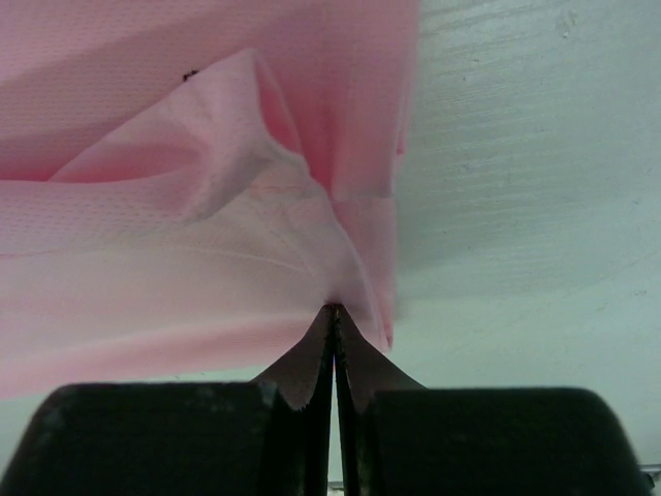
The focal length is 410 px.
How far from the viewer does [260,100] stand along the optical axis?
9.3 cm

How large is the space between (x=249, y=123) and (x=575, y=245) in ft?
0.366

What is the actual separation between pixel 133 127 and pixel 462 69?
0.257 ft

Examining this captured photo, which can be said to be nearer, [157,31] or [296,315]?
[157,31]

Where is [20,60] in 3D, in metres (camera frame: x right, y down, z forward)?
(-0.069, -0.042, 0.087)

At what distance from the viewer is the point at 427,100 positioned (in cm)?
9.4

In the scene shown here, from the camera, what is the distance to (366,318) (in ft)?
0.524

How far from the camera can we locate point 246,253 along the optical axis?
13.1 cm

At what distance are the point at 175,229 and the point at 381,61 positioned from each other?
7.4 cm

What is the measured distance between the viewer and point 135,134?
3.92 inches

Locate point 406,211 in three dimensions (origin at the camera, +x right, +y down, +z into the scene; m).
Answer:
(0.020, -0.013, 0.122)

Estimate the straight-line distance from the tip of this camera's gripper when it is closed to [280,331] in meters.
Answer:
0.032

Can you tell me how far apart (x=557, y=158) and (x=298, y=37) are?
2.88 inches

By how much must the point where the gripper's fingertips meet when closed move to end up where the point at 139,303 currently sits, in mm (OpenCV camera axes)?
(-73, 0, 2)

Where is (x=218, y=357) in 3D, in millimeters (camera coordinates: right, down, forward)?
(-56, 47, 187)

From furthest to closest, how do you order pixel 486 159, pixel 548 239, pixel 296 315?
1. pixel 296 315
2. pixel 548 239
3. pixel 486 159

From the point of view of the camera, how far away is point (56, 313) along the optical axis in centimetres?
15.5

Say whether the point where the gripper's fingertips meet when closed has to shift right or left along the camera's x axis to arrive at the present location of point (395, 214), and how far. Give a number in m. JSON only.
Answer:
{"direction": "right", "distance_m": 0.018}

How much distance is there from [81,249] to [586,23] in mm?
143

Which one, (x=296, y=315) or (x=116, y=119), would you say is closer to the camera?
(x=116, y=119)

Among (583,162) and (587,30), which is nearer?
(587,30)

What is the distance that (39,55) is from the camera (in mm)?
86

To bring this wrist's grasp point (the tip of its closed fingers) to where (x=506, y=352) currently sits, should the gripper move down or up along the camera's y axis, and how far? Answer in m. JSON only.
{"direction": "down", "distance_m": 0.030}

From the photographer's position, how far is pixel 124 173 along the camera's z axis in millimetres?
106

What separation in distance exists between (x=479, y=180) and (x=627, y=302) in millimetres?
100

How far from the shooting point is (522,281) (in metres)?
0.151

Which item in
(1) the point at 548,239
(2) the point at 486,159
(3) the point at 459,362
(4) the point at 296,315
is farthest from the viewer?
(3) the point at 459,362
